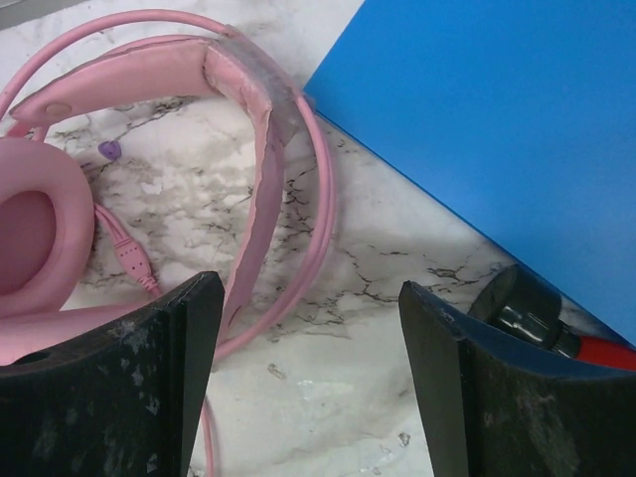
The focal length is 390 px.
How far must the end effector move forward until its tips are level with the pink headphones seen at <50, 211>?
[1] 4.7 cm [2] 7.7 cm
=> 2
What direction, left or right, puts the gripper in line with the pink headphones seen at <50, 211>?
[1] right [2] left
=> 2
